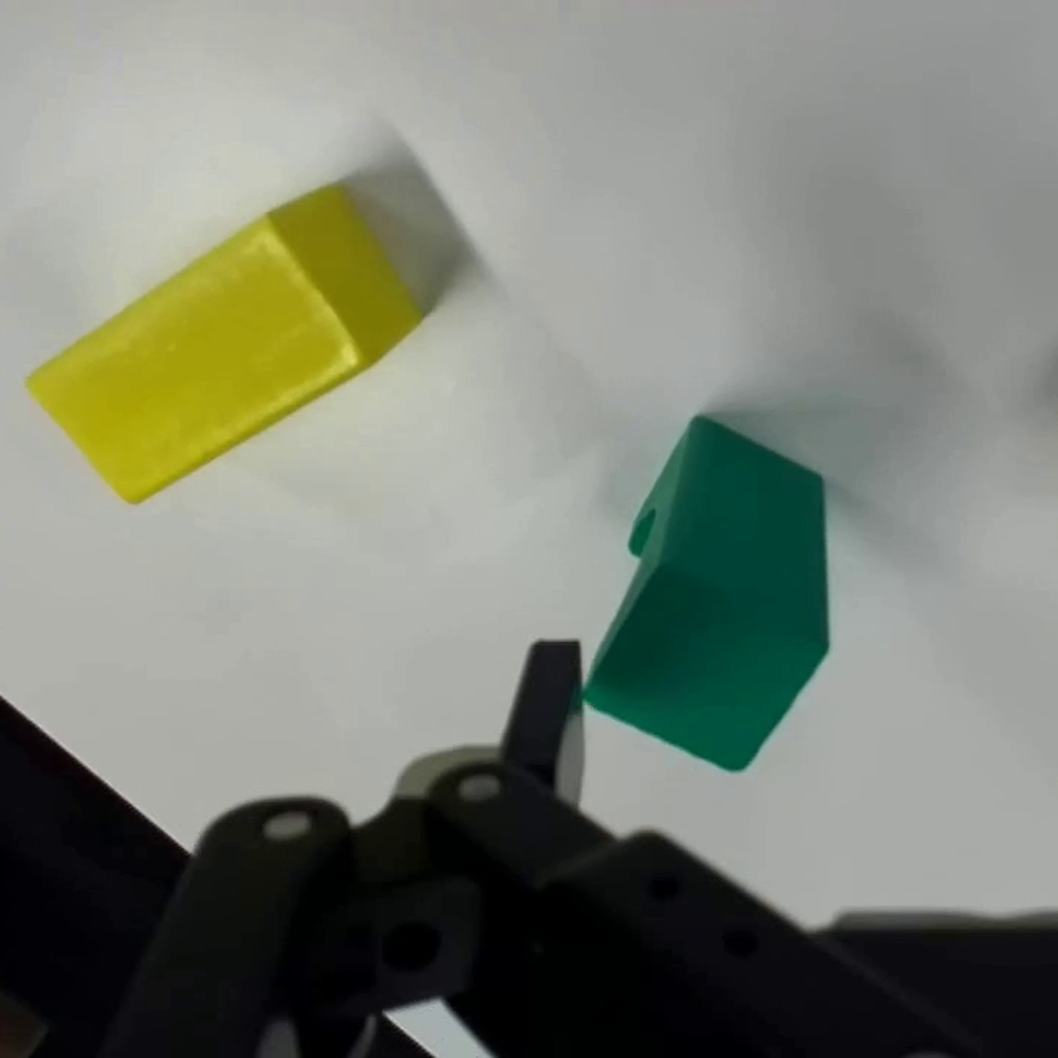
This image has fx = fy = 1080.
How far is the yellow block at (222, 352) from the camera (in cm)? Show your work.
True span ≈ 6.5 cm
Edges: (79, 448), (381, 247)
Span in the image = √((381 − 79)² + (448 − 247)²) = 363 px
Depth = focal length × true span ÷ span in the image = 1080 × 6.5 ÷ 363 = 19.3 cm
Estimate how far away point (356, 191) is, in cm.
19.8
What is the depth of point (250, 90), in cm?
19.2
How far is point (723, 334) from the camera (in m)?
0.20
